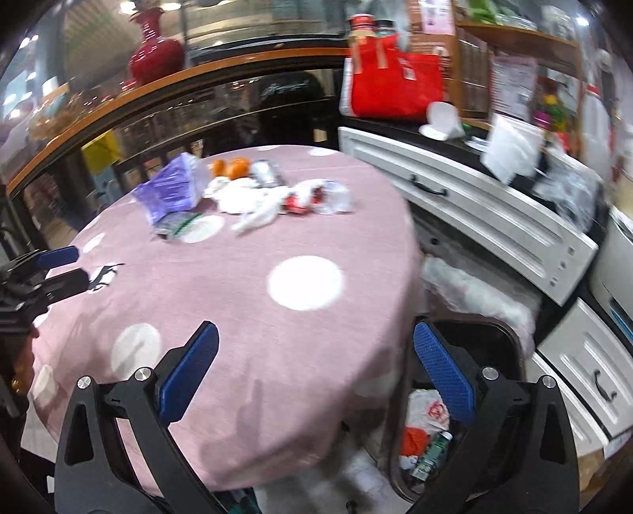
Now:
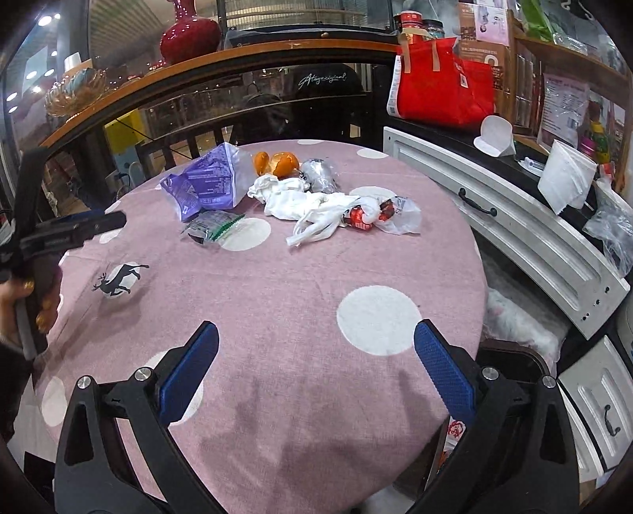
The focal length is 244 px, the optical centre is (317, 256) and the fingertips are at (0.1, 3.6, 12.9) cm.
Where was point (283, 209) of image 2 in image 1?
[233, 205]
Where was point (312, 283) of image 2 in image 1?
[253, 259]
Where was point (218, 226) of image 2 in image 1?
[180, 223]
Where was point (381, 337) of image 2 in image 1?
[306, 295]
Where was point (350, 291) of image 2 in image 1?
[283, 262]
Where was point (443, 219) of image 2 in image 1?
[379, 199]
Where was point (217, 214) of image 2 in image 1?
[179, 214]
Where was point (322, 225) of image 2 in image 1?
[262, 212]
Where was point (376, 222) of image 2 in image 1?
[310, 206]
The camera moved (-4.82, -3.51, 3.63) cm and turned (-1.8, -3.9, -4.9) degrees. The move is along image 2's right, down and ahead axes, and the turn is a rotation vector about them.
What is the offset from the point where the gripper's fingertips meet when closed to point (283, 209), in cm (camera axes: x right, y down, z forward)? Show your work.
Same point in image 1: (233, 205)
Lens distortion: too large to triangulate
Depth ≈ 30.2 cm
Right of the camera ≈ -4.4 cm
Down from the camera ≈ -6.0 cm
From the fingertips = (right, down, depth) − fingertips = (-4.4, -6.0, 30.2) − (0.1, 3.6, 12.9) = (-4.5, -9.6, 17.3) cm
Between the fingers? no
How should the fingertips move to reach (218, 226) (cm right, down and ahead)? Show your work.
Same point in image 1: (180, 223)
Lens distortion: too large to triangulate
Depth ≈ 27.9 cm
Right of the camera ≈ -12.1 cm
Down from the camera ≈ -3.7 cm
From the fingertips = (right, down, depth) − fingertips = (-12.1, -3.7, 27.9) − (0.1, 3.6, 12.9) = (-12.2, -7.3, 15.0) cm
Between the fingers? no
